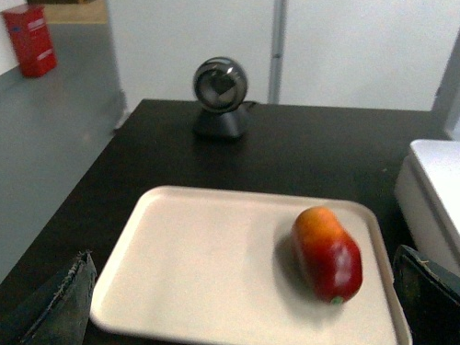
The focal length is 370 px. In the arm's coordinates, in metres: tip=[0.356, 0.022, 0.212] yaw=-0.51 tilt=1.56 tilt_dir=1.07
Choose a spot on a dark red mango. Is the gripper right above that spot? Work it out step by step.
Dark red mango: pixel (328, 252)
Going straight down, the gripper lands: below the picture
Gap right in the picture ≈ 0.103 m
Gap up in the picture ≈ 0.191 m
Picture right, in the arm's axes = (cos(yaw), sin(yaw)) = (cos(-0.51), sin(-0.51)) = (0.873, -0.488)
Picture up, in the arm's axes = (-sin(yaw), cos(yaw)) = (0.488, 0.873)
Move = gap right · picture right + gap up · picture up = 0.103 · (0.873, -0.488) + 0.191 · (0.488, 0.873) = (0.183, 0.116) m
New position = tip + move = (0.356, 0.022) + (0.183, 0.116) = (0.539, 0.138) m
Distance to move = √(0.183² + 0.116²) = 0.217 m
Lined up (within 0.02 m)? 0.217 ≥ 0.02, so no
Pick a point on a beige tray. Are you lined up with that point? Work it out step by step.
Beige tray: pixel (201, 272)
Going straight down, the gripper lands: below the picture
Gap right in the picture ≈ -0.021 m
Gap up in the picture ≈ 0.222 m
Picture right, in the arm's axes = (cos(yaw), sin(yaw)) = (cos(-0.51), sin(-0.51)) = (0.873, -0.488)
Picture up, in the arm's axes = (-sin(yaw), cos(yaw)) = (0.488, 0.873)
Move = gap right · picture right + gap up · picture up = -0.021 · (0.873, -0.488) + 0.222 · (0.488, 0.873) = (0.090, 0.204) m
New position = tip + move = (0.356, 0.022) + (0.090, 0.204) = (0.446, 0.226) m
Distance to move = √(0.090² + 0.204²) = 0.223 m
Lined up (within 0.02 m)? 0.223 ≥ 0.02, so no
